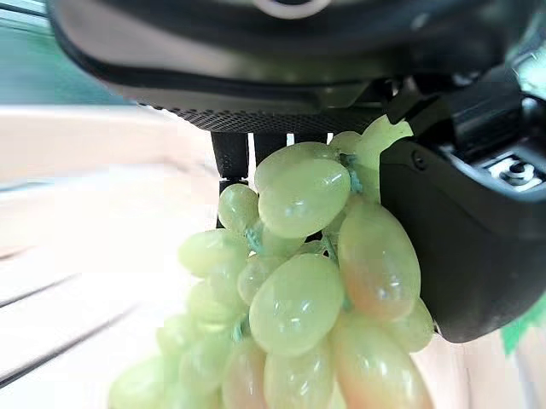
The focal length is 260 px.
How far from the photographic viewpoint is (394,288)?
0.066 metres

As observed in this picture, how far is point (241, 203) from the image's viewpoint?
0.348ft

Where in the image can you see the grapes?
(307, 290)

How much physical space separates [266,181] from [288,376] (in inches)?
2.34

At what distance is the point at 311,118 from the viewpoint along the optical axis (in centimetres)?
7.5

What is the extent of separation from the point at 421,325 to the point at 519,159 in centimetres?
5.3

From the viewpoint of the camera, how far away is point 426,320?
0.081 m

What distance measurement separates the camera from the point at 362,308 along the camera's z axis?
7.1cm

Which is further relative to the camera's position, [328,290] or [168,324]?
[168,324]

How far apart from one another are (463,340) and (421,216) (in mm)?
47

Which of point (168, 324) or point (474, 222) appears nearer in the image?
point (474, 222)

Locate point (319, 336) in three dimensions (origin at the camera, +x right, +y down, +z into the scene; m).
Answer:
(0.009, 0.032, 0.069)

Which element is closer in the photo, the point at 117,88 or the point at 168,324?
the point at 117,88

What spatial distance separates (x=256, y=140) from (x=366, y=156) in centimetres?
5.3

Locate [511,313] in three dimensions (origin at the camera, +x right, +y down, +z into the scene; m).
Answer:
(0.062, 0.027, 0.071)

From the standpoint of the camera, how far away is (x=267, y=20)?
46 mm

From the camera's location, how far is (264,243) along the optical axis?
8.9 centimetres

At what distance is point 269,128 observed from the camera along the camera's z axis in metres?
0.084
